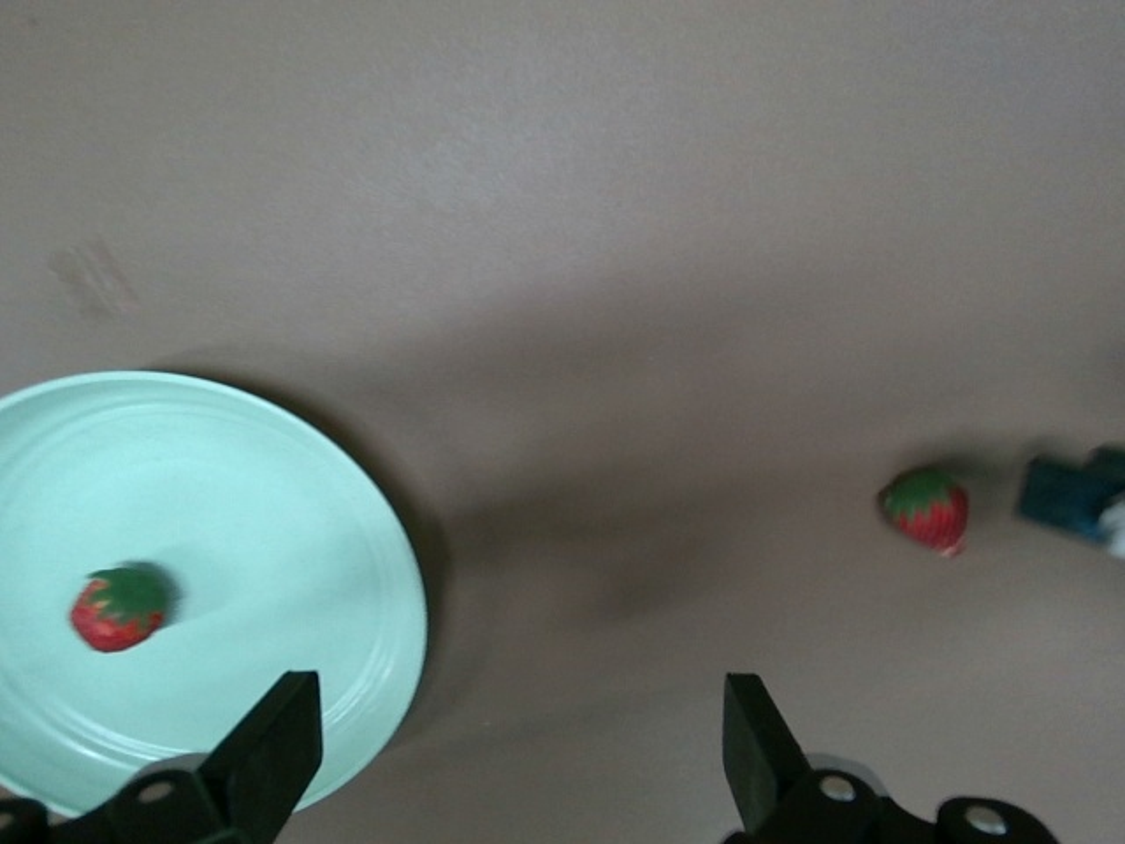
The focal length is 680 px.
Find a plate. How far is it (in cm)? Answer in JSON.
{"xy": [181, 473], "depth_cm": 26.9}
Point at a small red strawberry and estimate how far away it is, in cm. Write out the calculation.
Location: (118, 611)
Opposite edges: (114, 570), (127, 648)
Size in the image = sqrt((127 - 114)^2 + (648 - 570)^2) = 79 px
Real size ≈ 3.0 cm
Distance from the camera = focal length * real size / size in the image = 680 * 3.0 / 79 = 25.8 cm
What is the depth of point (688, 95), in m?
0.253
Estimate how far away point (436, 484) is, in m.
0.282
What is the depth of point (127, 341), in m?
0.259
